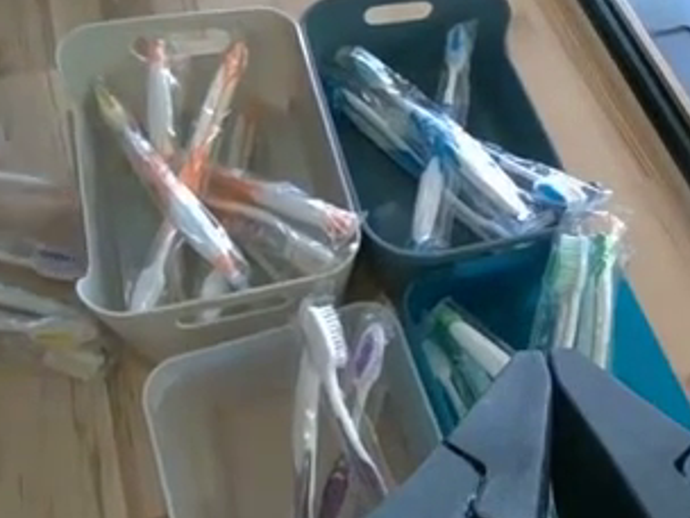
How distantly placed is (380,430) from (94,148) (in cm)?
25.2

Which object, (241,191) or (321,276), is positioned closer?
(321,276)

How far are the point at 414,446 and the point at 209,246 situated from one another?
14.2cm

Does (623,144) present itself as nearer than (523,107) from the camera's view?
No

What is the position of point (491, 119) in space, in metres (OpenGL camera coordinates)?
(0.098, 0.093, -0.477)

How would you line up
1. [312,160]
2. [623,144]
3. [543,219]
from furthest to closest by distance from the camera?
[623,144] > [312,160] > [543,219]

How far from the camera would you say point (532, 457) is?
0.069m

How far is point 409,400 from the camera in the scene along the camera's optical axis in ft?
1.200

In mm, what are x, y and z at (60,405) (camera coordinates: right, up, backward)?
(-148, -78, -427)

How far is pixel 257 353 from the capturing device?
382 millimetres

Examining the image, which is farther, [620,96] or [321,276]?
[620,96]

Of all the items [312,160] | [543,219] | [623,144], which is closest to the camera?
[543,219]

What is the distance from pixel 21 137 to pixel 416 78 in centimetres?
26.1

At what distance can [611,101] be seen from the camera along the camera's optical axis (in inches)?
21.52

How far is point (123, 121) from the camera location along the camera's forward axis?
47.1 cm

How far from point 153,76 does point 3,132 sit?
0.116 meters

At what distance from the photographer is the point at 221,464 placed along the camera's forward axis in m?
0.407

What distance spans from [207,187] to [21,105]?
0.172 metres

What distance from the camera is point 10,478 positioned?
0.409m

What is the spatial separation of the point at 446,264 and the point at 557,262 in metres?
0.060

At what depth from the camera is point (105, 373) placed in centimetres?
43.4

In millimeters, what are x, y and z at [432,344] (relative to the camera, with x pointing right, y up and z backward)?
(50, -47, -406)

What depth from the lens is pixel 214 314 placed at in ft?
1.249
